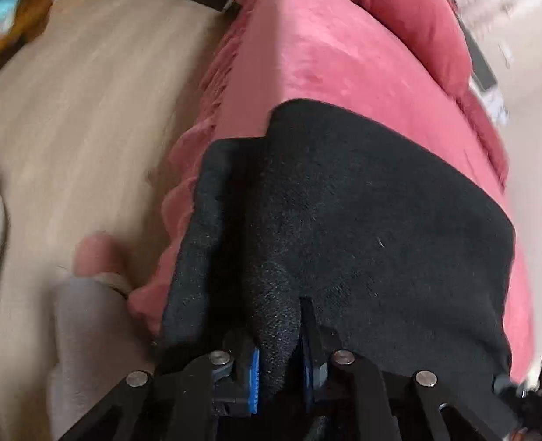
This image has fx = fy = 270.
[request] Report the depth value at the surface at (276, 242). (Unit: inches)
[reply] approx. 4.4in
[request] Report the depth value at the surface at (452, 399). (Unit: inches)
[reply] approx. 1.9in
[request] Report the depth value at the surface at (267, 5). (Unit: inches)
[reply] approx. 16.2in
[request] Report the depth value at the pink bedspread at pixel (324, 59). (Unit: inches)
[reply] approx. 12.0in
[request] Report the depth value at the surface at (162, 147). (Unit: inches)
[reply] approx. 25.9in
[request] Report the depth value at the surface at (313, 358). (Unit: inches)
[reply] approx. 2.9in
